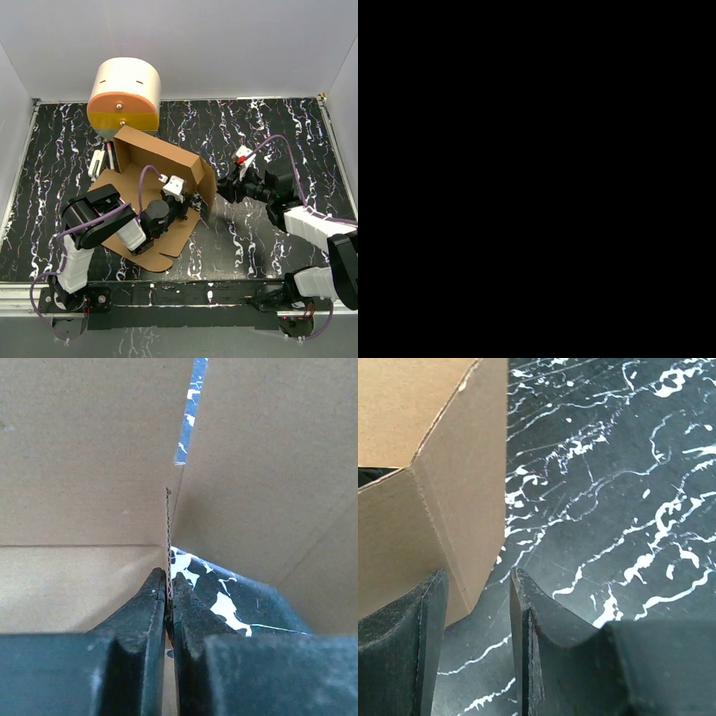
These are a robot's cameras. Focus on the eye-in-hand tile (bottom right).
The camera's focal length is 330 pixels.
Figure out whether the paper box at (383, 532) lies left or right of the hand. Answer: Left.
